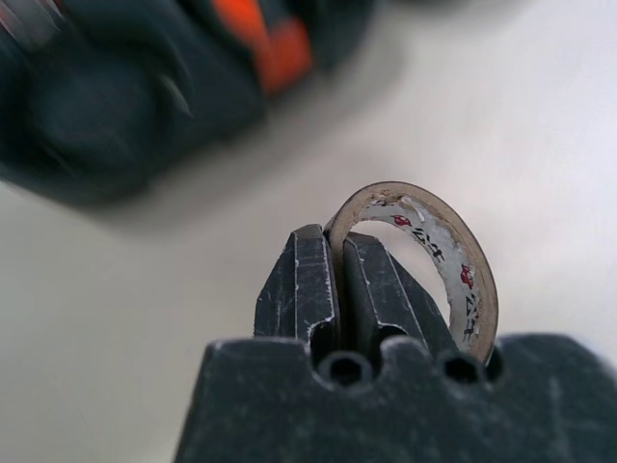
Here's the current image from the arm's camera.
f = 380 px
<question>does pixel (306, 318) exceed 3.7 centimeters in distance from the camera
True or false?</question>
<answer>true</answer>
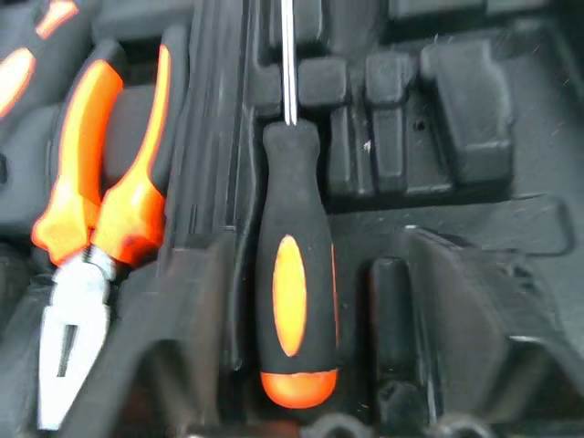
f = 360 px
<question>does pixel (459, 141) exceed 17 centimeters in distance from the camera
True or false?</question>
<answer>false</answer>
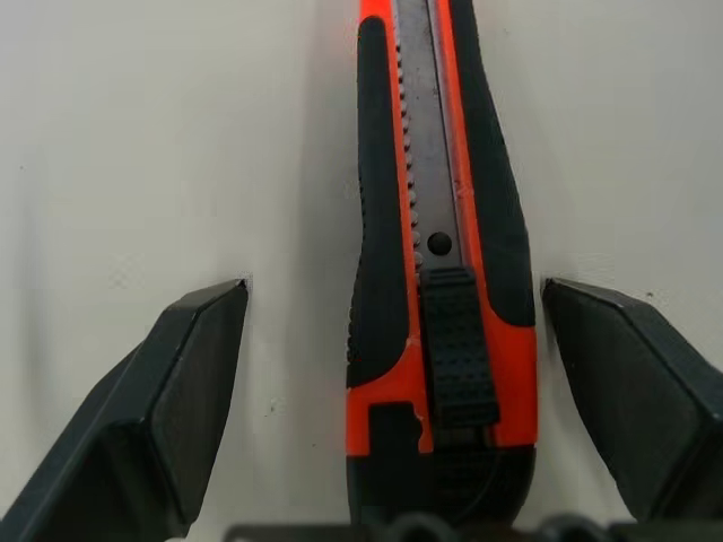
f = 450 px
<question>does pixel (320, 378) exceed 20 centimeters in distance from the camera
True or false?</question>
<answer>false</answer>
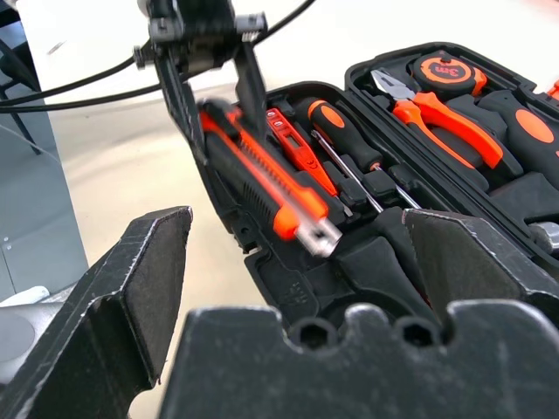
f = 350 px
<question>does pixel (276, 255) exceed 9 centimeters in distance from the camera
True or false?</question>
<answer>true</answer>
